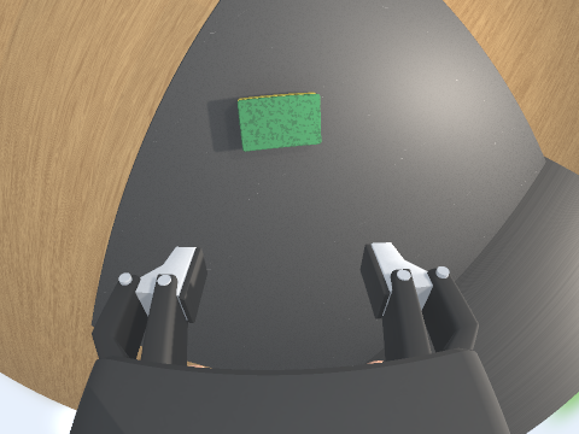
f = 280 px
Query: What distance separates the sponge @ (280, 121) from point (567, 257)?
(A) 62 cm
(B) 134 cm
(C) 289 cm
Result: (A)
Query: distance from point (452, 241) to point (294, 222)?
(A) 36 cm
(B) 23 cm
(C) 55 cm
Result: (A)
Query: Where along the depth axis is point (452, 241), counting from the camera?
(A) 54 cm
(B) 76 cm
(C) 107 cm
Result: (A)
